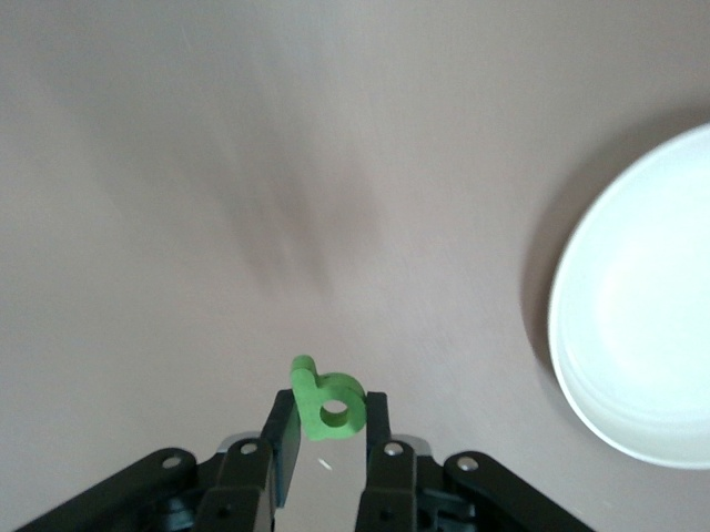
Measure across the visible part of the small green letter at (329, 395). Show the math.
Real size ≈ 2.4 cm
Edges: (295, 398), (364, 393)
Size in the image = √((364 - 295)² + (398 - 393)²) = 69 px
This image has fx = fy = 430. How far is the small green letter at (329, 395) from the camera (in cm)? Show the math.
Depth = focal length × real size / size in the image = 430 × 2.4 / 69 = 15.0 cm
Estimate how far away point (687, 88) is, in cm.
23.0
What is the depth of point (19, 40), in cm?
21.6
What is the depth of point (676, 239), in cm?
24.5
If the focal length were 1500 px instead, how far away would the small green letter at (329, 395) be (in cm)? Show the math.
Depth = focal length × real size / size in the image = 1500 × 2.4 / 69 = 52.2 cm
